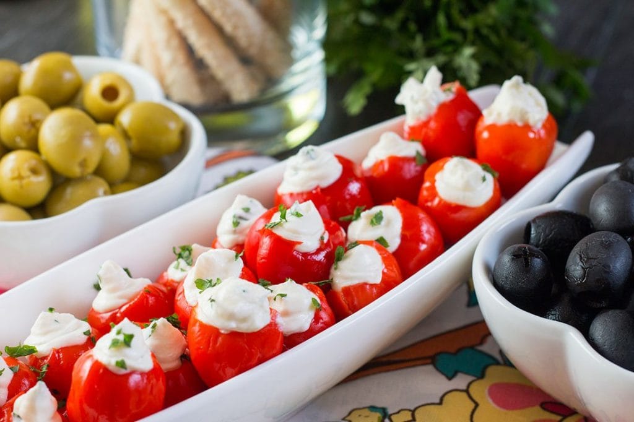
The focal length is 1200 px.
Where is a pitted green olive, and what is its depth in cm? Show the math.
Location: (70, 142)
Edge pixels: (53, 110), (87, 174)
Apparent size = √((87 − 53)² + (174 − 110)²) = 72 px
Physical size ≈ 2.7 cm
Depth = focal length × physical size / apparent size = 1200 × 2.7 / 72 = 45.0 cm
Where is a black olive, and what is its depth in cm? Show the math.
Location: (557, 235)
Edge pixels: (535, 246), (589, 218)
Apparent size = √((589 − 535)² + (246 − 218)²) = 61 px
Physical size ≈ 2.0 cm
Depth = focal length × physical size / apparent size = 1200 × 2.0 / 61 = 39.3 cm
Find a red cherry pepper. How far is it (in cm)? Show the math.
Location: (285, 255)
Edge pixels: (244, 250), (334, 255)
Apparent size = √((334 − 244)² + (255 − 250)²) = 90 px
Physical size ≈ 2.8 cm
Depth = focal length × physical size / apparent size = 1200 × 2.8 / 90 = 37.3 cm
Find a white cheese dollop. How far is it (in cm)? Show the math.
Location: (234, 306)
Edge pixels: (197, 305), (269, 308)
Apparent size = √((269 − 197)² + (308 − 305)²) = 72 px
Physical size ≈ 2.1 cm
Depth = focal length × physical size / apparent size = 1200 × 2.1 / 72 = 35.0 cm
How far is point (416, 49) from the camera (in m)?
0.579
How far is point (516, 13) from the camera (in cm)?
58.3
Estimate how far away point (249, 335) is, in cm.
34.8
